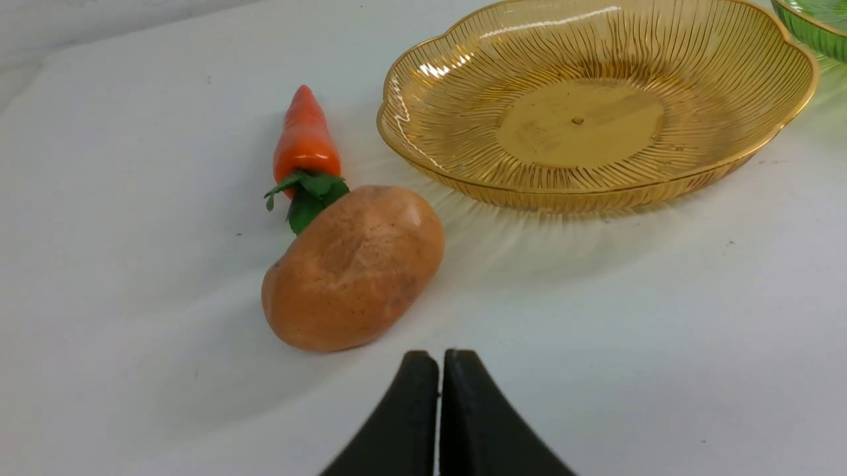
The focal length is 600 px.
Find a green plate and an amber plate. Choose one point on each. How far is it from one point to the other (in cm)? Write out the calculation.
Green plate: at (818, 28), depth: about 36.1 cm
Amber plate: at (578, 104), depth: about 40.6 cm
Difference across the image: about 13.9 cm
Depth difference = 40.6 - 36.1 = 4.5 cm
Distance = sqrt(difference across the image^2 + depth difference^2) = sqrt(13.9^2 + 4.5^2) = 14.6 cm
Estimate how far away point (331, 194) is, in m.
0.331
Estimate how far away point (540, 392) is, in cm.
25.0
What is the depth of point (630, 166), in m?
0.346
